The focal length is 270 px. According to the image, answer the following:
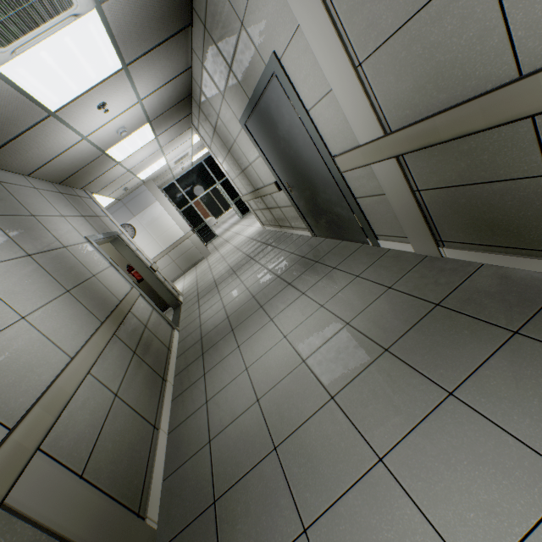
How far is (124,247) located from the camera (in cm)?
595

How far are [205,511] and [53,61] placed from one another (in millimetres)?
3884

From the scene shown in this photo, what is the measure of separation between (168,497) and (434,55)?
326 centimetres

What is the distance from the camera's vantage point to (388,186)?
7.54 feet

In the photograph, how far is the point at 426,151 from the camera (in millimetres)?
1809

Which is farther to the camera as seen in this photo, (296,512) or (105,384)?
(105,384)

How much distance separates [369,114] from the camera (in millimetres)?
1958

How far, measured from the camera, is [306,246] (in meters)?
4.62

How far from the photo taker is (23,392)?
1.71 meters

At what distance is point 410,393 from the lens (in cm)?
155

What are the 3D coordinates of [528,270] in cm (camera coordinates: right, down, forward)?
(165, 0, 174)

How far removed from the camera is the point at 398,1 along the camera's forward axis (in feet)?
4.50

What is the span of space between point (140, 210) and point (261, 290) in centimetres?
725

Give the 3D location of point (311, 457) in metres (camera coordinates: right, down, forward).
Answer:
(0.24, 1.10, 1.60)

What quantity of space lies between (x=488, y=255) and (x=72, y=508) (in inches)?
118

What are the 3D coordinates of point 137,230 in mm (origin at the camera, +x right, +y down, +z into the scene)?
(-4703, -1418, 9555)

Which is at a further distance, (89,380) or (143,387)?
(143,387)

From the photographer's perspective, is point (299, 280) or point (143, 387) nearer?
point (143, 387)

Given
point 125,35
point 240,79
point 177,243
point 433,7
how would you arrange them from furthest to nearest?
point 177,243 → point 240,79 → point 125,35 → point 433,7

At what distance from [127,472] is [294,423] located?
127cm

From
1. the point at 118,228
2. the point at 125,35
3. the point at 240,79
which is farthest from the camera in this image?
the point at 118,228

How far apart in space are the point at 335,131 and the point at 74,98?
3.05 metres

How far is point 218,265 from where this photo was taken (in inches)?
307
